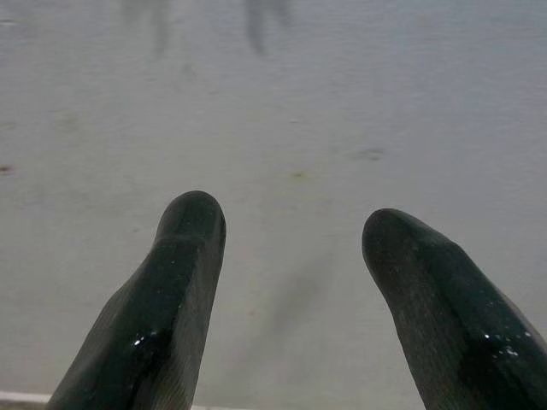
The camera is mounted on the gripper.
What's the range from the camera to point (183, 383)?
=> Around 2.6 inches.
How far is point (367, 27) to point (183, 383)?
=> Around 12.9 inches.
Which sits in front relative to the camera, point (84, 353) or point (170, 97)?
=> Point (84, 353) is nearer the lens.
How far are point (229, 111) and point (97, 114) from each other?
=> Roughly 5.7 inches in a straight line.
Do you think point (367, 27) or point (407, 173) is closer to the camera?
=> Point (367, 27) is nearer the lens.
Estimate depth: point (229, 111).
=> I'd estimate 14.3 inches.
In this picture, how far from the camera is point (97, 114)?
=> Around 14.7 inches.
